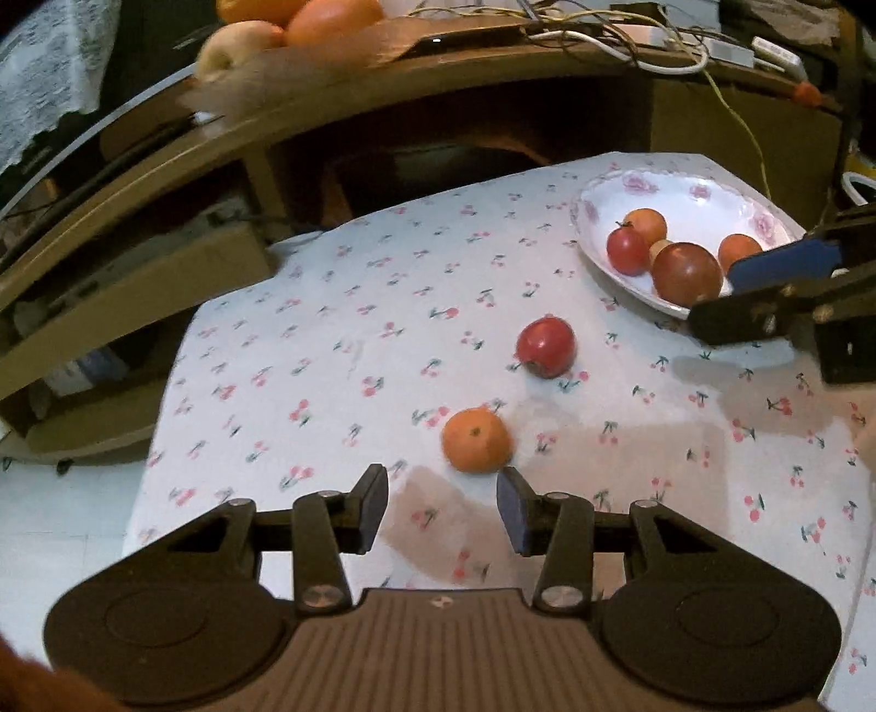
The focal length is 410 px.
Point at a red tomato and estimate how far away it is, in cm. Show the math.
Position in the image: (547, 346)
Edge pixels: (526, 326), (569, 369)
Size in the image = √((569 - 526)² + (369 - 326)²) = 61 px
Real size ≈ 3.1 cm
Depth = focal length × real size / size in the image = 410 × 3.1 / 61 = 20.8 cm
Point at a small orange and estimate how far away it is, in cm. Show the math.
Position in the image: (476, 440)
Edge pixels: (460, 411), (491, 473)
Size in the image = √((491 - 460)² + (473 - 411)²) = 69 px
Real size ≈ 3.0 cm
Depth = focal length × real size / size in the image = 410 × 3.0 / 69 = 17.8 cm
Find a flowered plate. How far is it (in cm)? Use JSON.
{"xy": [664, 189], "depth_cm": 26.9}
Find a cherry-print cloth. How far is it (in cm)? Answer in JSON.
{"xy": [329, 351], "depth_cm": 25.0}
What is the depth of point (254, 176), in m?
0.30
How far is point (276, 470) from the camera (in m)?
0.20
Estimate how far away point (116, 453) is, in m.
0.55
